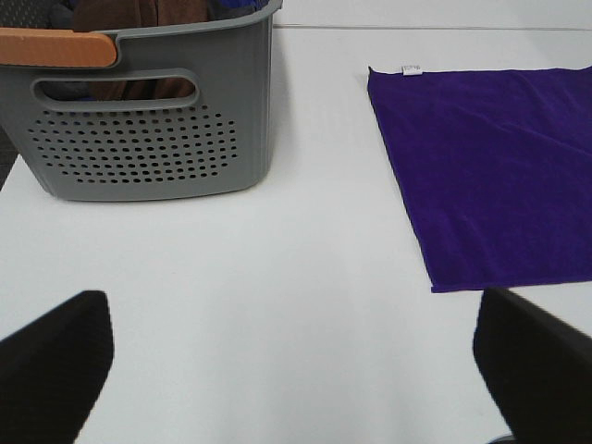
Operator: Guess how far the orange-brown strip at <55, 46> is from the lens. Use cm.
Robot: 30.6 centimeters
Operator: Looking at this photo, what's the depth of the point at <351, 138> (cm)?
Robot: 52.8 centimeters
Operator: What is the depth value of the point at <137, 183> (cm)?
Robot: 43.0 centimeters
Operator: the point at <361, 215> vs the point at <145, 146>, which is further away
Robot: the point at <361, 215>
